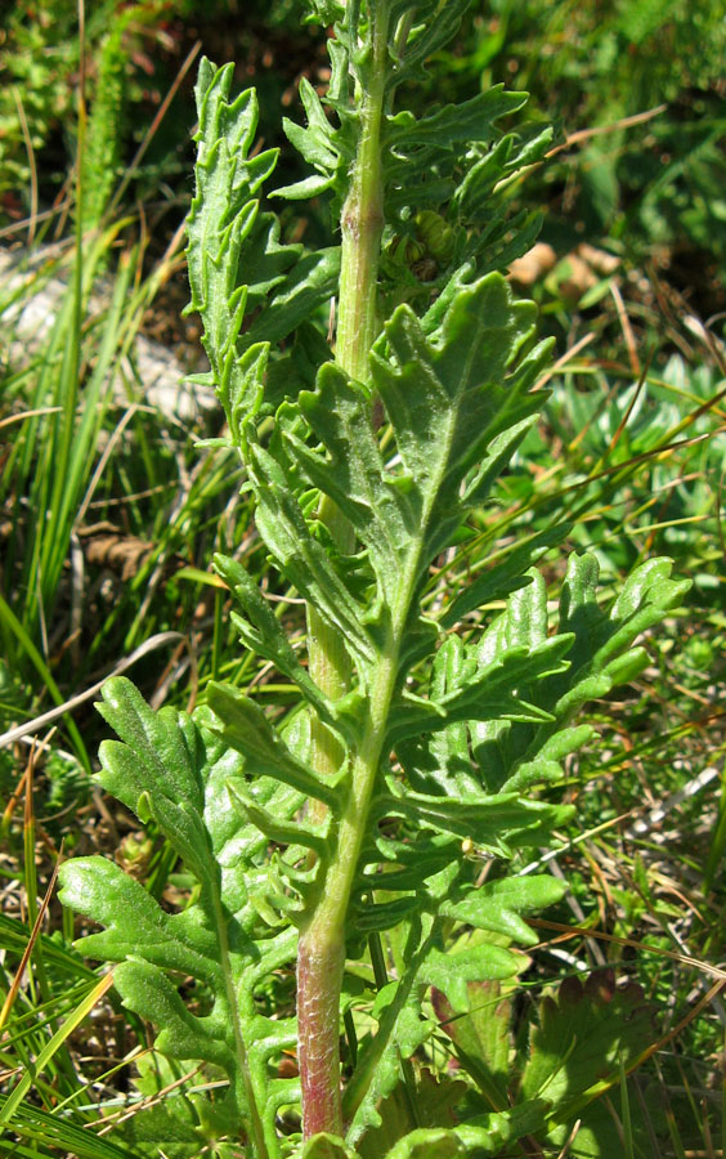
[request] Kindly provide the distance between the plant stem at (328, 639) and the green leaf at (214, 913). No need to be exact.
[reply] 0.06 m.
